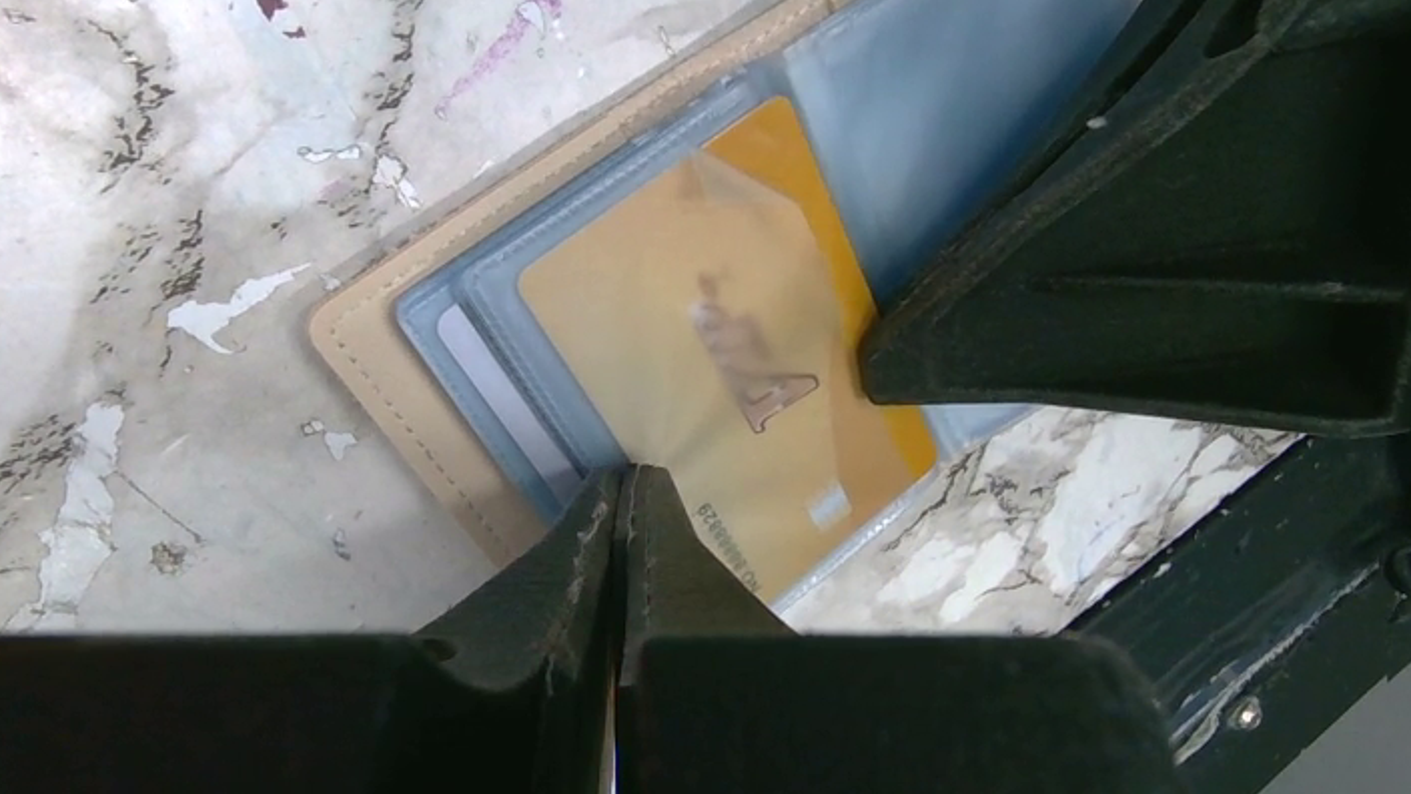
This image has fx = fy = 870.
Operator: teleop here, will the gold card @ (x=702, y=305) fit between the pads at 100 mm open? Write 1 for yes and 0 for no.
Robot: 1
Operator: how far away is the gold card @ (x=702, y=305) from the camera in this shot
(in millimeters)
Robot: 148 mm
